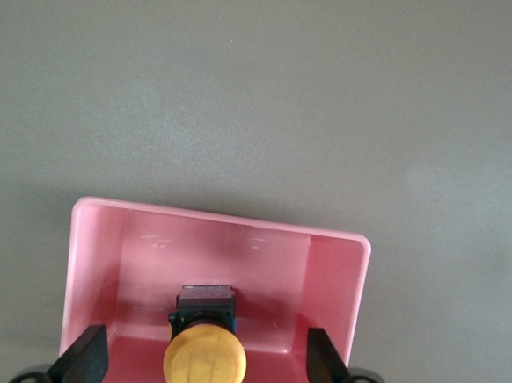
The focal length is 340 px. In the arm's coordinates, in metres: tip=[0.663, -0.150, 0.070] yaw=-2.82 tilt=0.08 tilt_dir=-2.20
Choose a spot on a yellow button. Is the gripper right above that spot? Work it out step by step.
Yellow button: at (205, 369)
Where the gripper would land: (210, 335)
Error right in the picture ≈ -0.003 m
Error up in the picture ≈ -0.012 m
Picture right, in the arm's axes = (cos(yaw), sin(yaw)) = (cos(-2.82), sin(-2.82)) = (-0.949, -0.316)
Picture up, in the arm's axes = (-sin(yaw), cos(yaw)) = (0.316, -0.949)
Move = error right · picture right + error up · picture up = -0.003 · (-0.949, -0.316) + (-0.012) · (0.316, -0.949) = (-0.001, 0.012) m
Goal = tip + move = (0.663, -0.150) + (-0.001, 0.012) = (0.662, -0.138) m
Distance to move = √((-0.001)² + 0.012²) = 0.012 m
Lined up (within 0.02 m)? 0.012 < 0.02, so yes
